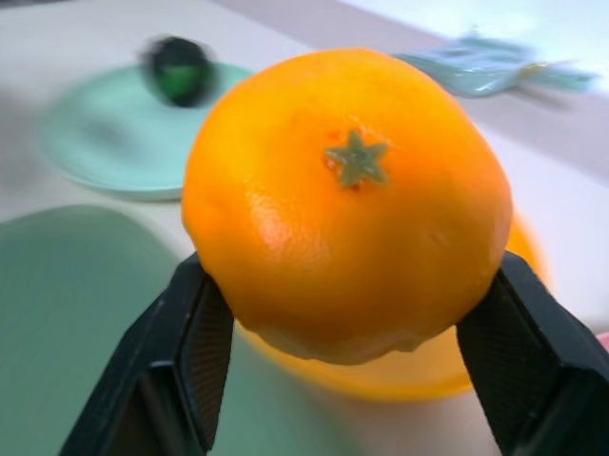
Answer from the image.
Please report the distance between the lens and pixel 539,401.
6.1 centimetres.
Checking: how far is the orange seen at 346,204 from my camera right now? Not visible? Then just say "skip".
6.1 centimetres.
